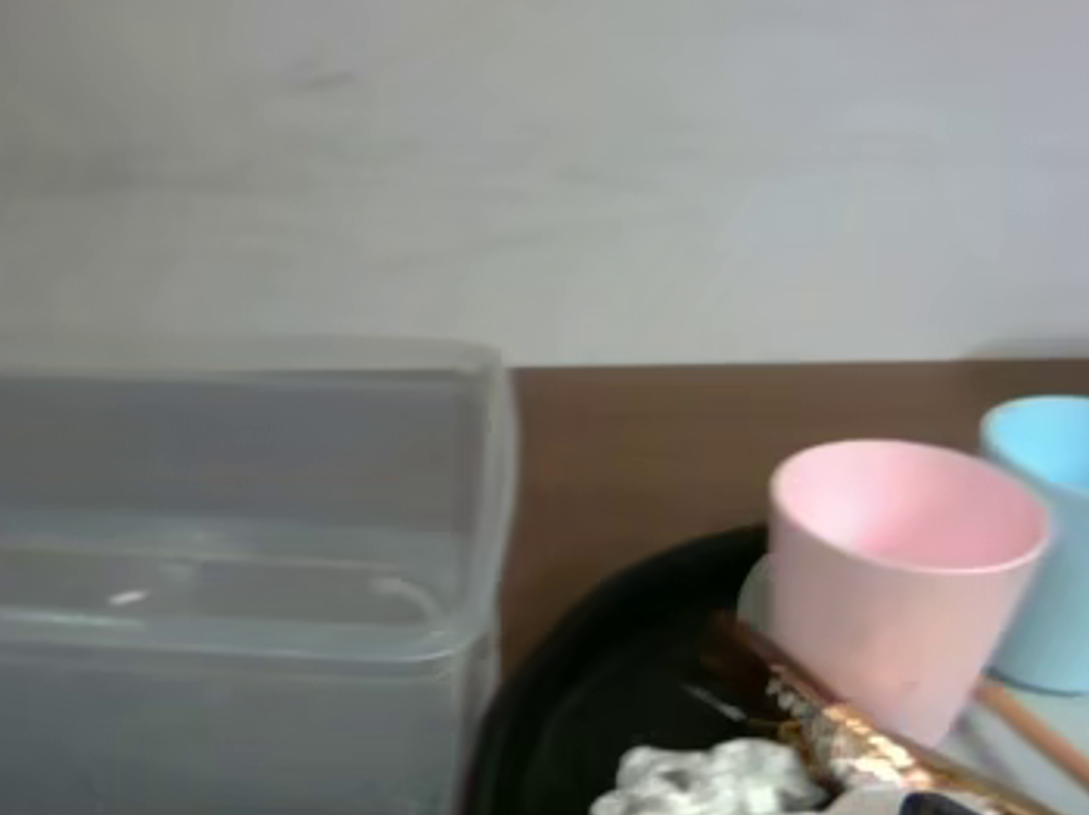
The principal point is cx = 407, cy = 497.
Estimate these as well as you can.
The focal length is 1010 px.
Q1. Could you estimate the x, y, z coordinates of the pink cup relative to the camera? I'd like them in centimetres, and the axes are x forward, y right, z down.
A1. [32.9, 16.5, 1.1]

